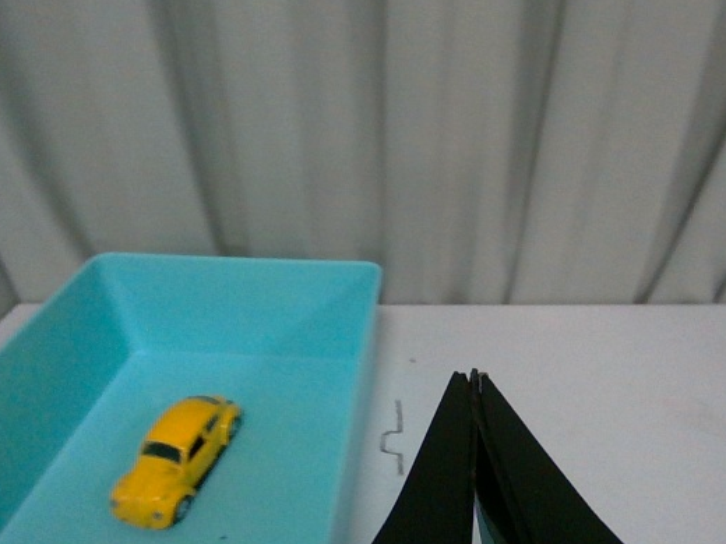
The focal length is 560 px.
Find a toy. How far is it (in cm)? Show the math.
Location: (190, 435)
Edge pixels: (144, 441), (205, 478)
Apparent size = sqrt((205 - 144)^2 + (478 - 441)^2) = 71 px
Physical size ≈ 4.9 cm
Depth = focal length * physical size / apparent size = 560 * 4.9 / 71 = 38.6 cm
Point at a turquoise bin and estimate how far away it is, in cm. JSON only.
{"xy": [144, 334], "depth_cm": 49.7}
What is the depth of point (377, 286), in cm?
42.4
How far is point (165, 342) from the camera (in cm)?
50.1
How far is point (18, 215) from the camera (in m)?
0.500
